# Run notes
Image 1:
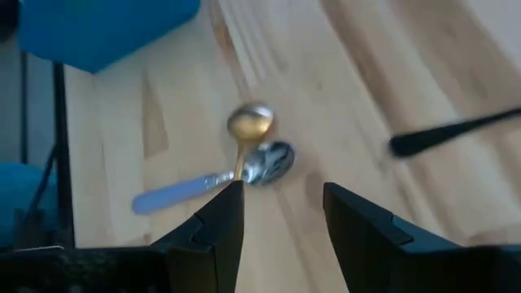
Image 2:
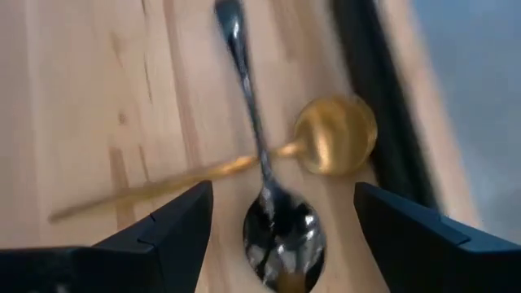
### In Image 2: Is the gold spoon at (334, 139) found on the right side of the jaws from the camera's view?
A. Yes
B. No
A

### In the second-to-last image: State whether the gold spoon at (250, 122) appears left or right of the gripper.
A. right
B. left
B

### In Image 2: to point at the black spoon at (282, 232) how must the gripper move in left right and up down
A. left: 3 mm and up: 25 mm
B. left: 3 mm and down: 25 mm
B

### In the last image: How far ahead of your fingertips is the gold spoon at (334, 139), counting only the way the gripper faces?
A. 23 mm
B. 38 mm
A

